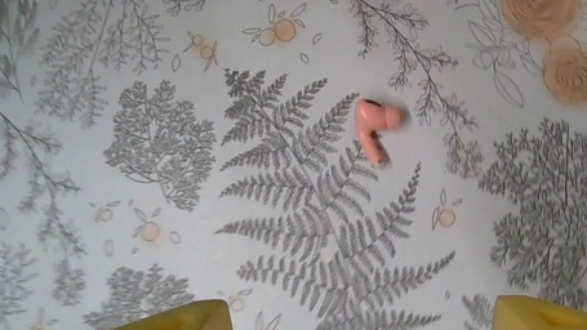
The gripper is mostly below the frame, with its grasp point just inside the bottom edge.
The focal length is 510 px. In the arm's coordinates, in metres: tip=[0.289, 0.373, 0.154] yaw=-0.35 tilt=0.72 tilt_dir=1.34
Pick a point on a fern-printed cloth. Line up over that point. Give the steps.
Fern-printed cloth: pixel (327, 258)
Going straight down, the gripper lands at: (393, 292)
Error right in the image ≈ -0.030 m
Error up in the image ≈ 0.016 m
Image right, in the arm's axes = (cos(yaw), sin(yaw)) = (cos(-0.35), sin(-0.35)) = (0.939, -0.343)
Image up, in the arm's axes = (-sin(yaw), cos(yaw)) = (0.343, 0.939)
Move = error right · image right + error up · image up = -0.030 · (0.939, -0.343) + 0.016 · (0.343, 0.939) = (-0.023, 0.025) m
Target = tip + move = (0.289, 0.373) + (-0.023, 0.025) = (0.266, 0.398) m
Length of the move = √((-0.023)² + 0.025²) = 0.034 m
Lined up already (within 0.02 m)? 0.034 ≥ 0.02, so no
